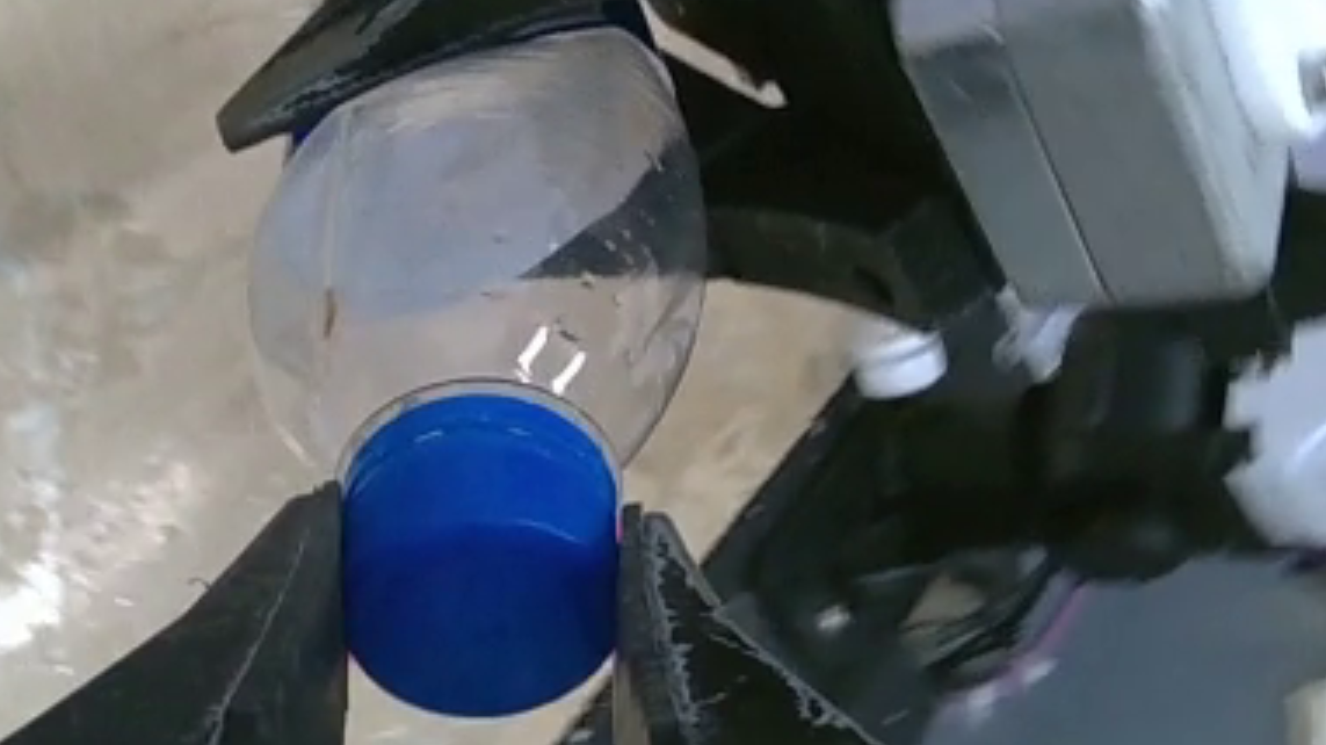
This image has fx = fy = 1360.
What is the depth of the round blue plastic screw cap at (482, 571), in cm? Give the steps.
Actual size: about 3.3 cm
Edge pixels: (482, 395), (482, 715)
Size in the image = 715 - 395 = 320 px
Depth = focal length * actual size / size in the image = 1360 * 3.3 / 320 = 14.0 cm
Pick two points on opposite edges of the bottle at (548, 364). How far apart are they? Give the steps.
Actual size: about 5.8 cm
Edge pixels: (299, 448), (699, 315)
Size in the image = sqrt((699 - 299)^2 + (448 - 315)^2) = 422 px
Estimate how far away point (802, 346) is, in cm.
52.0
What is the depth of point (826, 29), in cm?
18.7
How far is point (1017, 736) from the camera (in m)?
0.57
